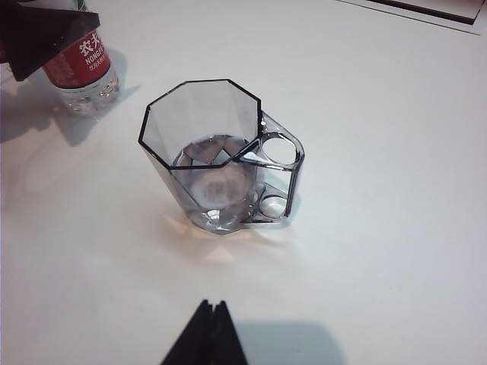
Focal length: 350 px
[request] Forward gap along the approach axis between gripper tips and the bottle @ (81,72) (cm)? A rough figure will do.
[reply] About 27cm.
[request] Please estimate how far the mug @ (207,132) lies ahead of the gripper tips along its pointing axis. [cm] A rough figure will do.
[reply] About 19cm.
[request] Does the end effector need a leftward or rightward shift to align with the bottle @ (81,72)?
[reply] Left.
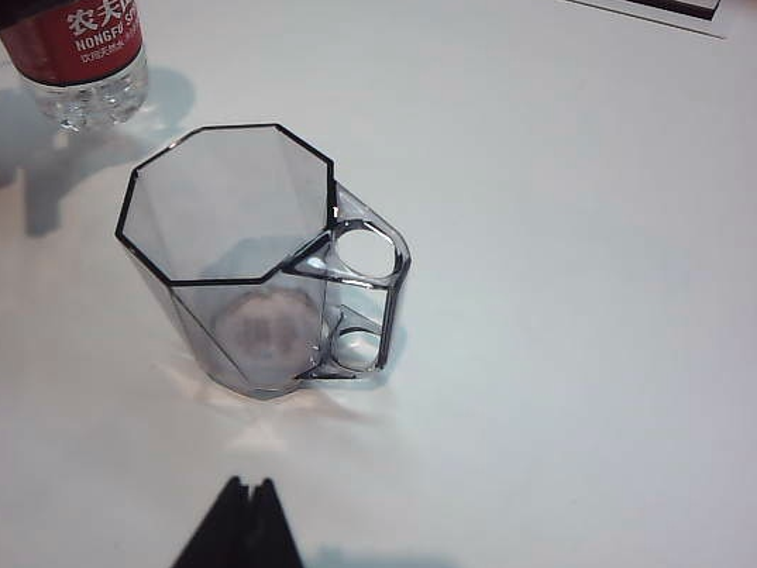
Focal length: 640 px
[request] Forward gap along the approach axis between gripper tips and the bottle @ (78,54) (cm)? A rough figure will do.
[reply] About 25cm.
[request] Does the end effector need a leftward or rightward shift to align with the bottle @ (78,54)?
[reply] Left.
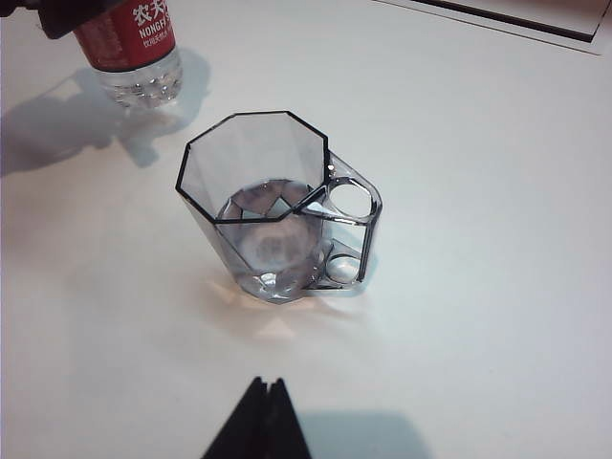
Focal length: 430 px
[request] Forward gap along the approach axis between gripper tips and the mug @ (260,177) (cm)? A rough figure will do.
[reply] About 19cm.
[request] Does the end effector need a leftward or rightward shift to align with the mug @ (260,177)?
[reply] Left.
